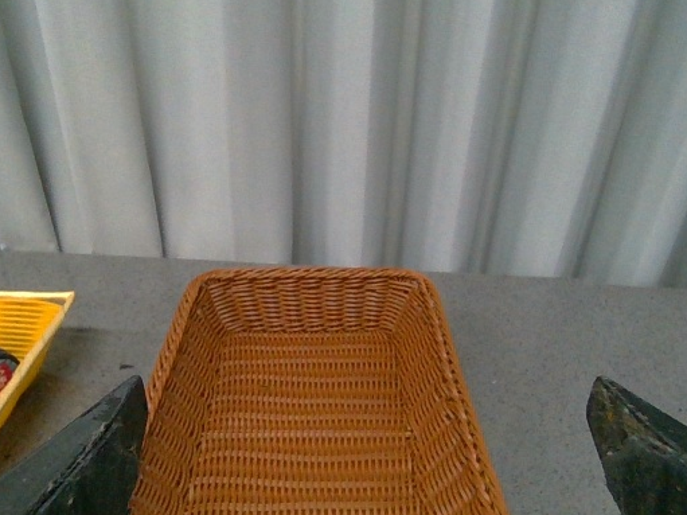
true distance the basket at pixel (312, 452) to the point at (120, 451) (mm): 351
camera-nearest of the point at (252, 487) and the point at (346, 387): point at (252, 487)
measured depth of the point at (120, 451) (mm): 84
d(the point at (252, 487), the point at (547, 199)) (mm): 475
